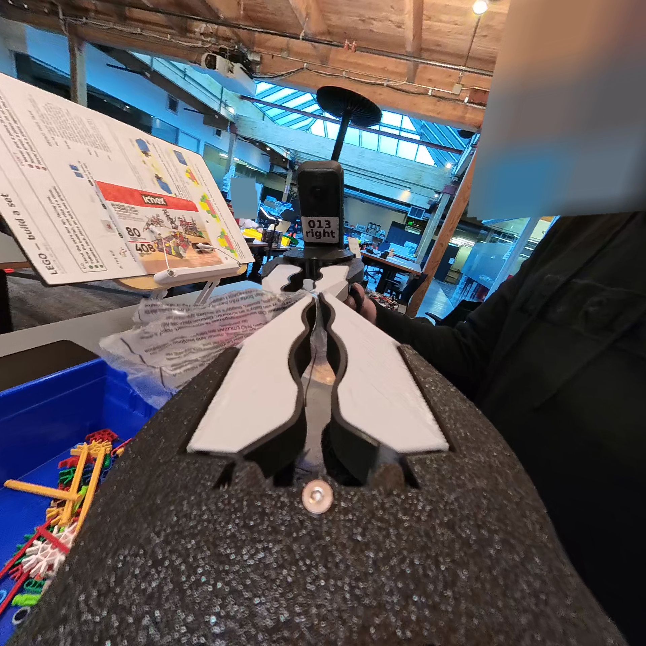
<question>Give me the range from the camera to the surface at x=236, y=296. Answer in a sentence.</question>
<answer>The camera is separated from the surface at x=236, y=296 by 6.1 in.</answer>
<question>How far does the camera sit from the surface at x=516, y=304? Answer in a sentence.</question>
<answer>The surface at x=516, y=304 has a depth from the camera of 13.8 in.</answer>
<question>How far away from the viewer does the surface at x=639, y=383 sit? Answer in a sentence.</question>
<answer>The range from the camera to the surface at x=639, y=383 is 7.8 in.</answer>
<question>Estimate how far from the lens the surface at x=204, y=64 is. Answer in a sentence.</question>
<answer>From the lens, the surface at x=204, y=64 is about 144.7 in away.</answer>
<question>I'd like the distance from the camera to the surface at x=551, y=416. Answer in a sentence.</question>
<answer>The distance between the lens and the surface at x=551, y=416 is 9.8 in.</answer>
